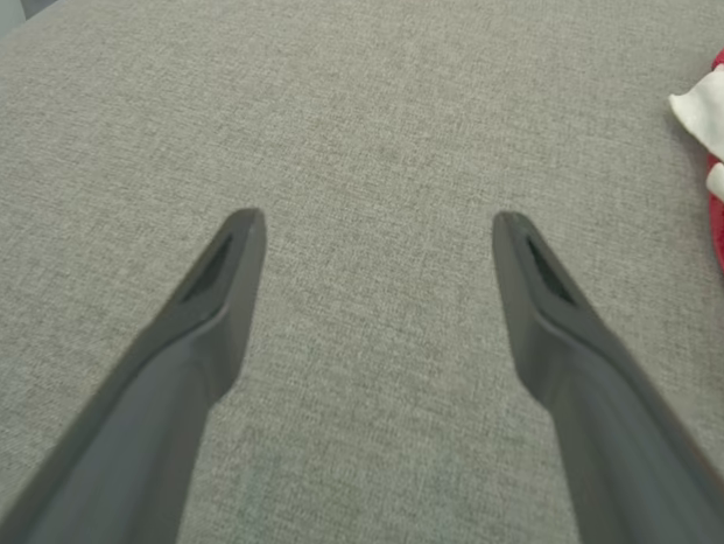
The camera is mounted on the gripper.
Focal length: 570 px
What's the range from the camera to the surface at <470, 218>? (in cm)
Maybe 19.7 centimeters.

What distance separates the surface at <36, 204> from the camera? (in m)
It's about 0.191 meters away.

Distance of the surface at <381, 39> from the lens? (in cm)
25.7 centimeters, roughly.

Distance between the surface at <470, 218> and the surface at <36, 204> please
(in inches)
roughly 5.9 inches

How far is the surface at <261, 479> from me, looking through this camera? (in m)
It's 0.153 meters away.

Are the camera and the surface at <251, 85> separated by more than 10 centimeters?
Yes.

